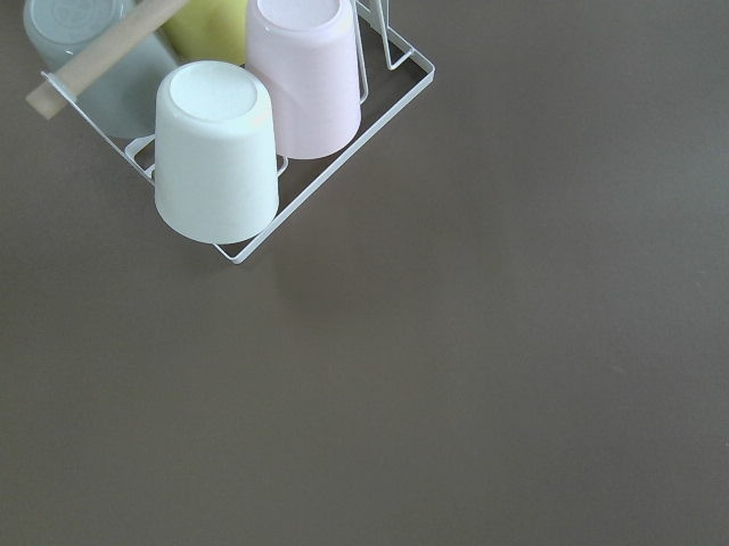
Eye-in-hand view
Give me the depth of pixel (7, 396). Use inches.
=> Roughly 14.1 inches from the viewpoint.
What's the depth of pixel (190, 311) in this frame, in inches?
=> Its depth is about 14.3 inches.
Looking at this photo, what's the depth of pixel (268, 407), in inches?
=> Estimated at 13.8 inches.
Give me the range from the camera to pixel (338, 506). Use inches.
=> 13.3 inches.
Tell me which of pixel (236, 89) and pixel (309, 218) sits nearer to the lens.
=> Pixel (236, 89) is the nearer one.
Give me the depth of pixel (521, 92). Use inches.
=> 15.1 inches or so.
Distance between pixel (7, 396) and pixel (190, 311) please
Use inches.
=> Roughly 5.4 inches in a straight line.
